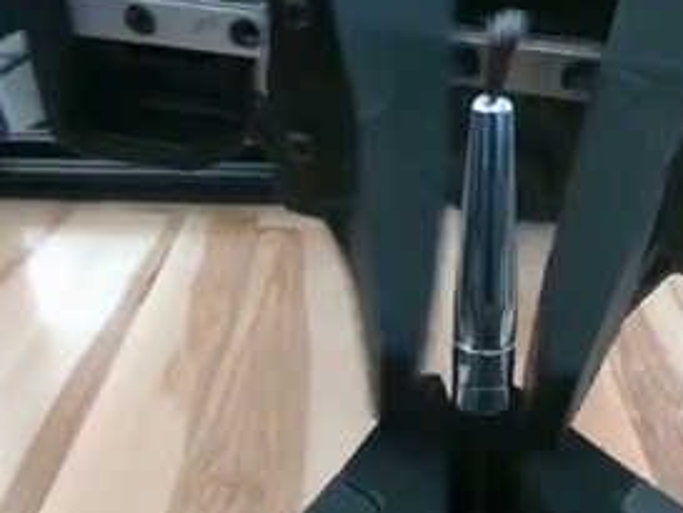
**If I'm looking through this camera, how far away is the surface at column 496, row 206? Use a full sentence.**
From the lens, the surface at column 496, row 206 is about 0.09 metres away.

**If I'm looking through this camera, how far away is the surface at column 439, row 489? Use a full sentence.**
From the lens, the surface at column 439, row 489 is about 0.07 metres away.

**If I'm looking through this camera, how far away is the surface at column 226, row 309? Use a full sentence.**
From the lens, the surface at column 226, row 309 is about 0.40 metres away.

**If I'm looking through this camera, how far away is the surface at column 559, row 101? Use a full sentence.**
From the lens, the surface at column 559, row 101 is about 0.14 metres away.

